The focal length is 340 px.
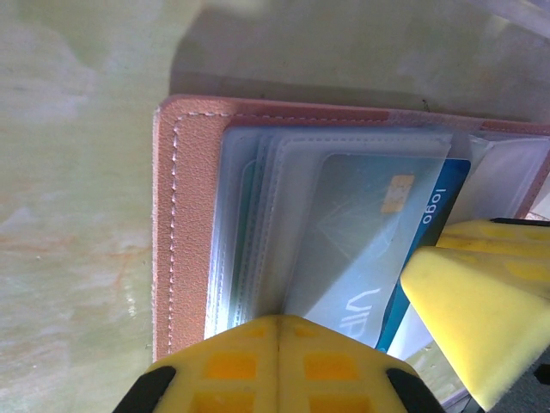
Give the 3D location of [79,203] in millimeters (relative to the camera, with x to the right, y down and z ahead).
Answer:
(-38, -1, 65)

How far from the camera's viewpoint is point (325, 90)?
80 mm

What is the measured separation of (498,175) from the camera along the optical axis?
129 mm

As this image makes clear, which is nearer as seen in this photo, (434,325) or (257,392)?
(257,392)

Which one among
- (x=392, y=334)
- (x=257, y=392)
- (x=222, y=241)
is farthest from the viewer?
(x=392, y=334)

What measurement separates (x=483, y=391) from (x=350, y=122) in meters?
0.075

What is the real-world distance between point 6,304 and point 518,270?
0.120 m

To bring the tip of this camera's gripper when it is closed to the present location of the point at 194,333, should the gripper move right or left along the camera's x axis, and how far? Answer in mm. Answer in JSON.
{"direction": "left", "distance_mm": 23}

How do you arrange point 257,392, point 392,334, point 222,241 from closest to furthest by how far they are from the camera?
point 257,392
point 222,241
point 392,334

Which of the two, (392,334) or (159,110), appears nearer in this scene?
(159,110)

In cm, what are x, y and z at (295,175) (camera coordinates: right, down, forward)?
(0.4, -0.7, 7.3)

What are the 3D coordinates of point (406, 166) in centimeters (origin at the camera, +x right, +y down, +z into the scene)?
(3.4, -1.0, 8.7)

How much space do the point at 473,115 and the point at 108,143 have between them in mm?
111

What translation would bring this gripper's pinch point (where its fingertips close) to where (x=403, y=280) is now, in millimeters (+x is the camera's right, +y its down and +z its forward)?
(40, -6, 13)

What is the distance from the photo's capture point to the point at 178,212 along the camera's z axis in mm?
73

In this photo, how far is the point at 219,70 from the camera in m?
0.066

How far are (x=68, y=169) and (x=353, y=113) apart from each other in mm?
63

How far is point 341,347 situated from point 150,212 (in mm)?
50

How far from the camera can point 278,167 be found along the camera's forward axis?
2.77 inches

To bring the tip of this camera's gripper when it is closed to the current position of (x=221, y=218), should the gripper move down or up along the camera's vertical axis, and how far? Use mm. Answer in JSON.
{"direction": "up", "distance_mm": 27}

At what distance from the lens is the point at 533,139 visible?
0.129m

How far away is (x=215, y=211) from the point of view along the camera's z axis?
0.250ft

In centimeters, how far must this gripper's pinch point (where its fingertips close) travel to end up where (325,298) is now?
1.4

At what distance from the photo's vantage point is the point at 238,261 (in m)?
0.081

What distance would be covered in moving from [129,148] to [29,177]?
0.057ft

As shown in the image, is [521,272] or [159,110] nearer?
[159,110]

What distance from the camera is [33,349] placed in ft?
0.245
